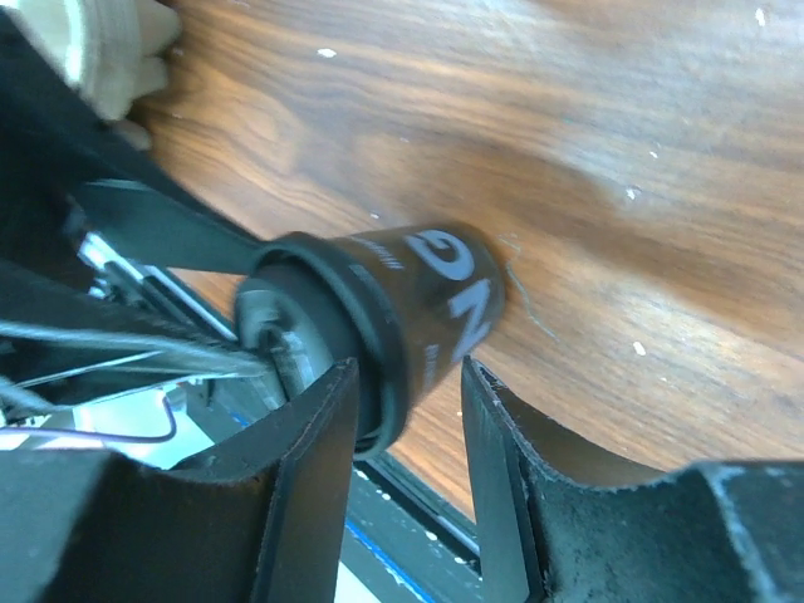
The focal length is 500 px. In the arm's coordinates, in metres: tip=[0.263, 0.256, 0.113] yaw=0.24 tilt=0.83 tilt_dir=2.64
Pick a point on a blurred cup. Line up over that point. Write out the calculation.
Blurred cup: pixel (427, 302)
Spot straight below the gripper: (549, 288)
Error right in the picture ~ -0.016 m
Error up in the picture ~ 0.009 m, ignoring height (the point only appears below the landing spot because of the viewpoint)
Picture right, in the arm's axes = (cos(yaw), sin(yaw)) = (cos(0.24), sin(0.24)) = (0.971, 0.238)
Picture up, in the arm's axes = (-sin(yaw), cos(yaw)) = (-0.238, 0.971)
Move = error right * picture right + error up * picture up = -0.016 * (0.971, 0.238) + 0.009 * (-0.238, 0.971) = (-0.018, 0.005) m
Goal = tip + move = (0.263, 0.256) + (-0.018, 0.005) = (0.245, 0.261) m
Distance to move = sqrt((-0.018)**2 + 0.005**2) = 0.019 m
Already lined up (within 0.02 m)? 0.019 < 0.02, so yes
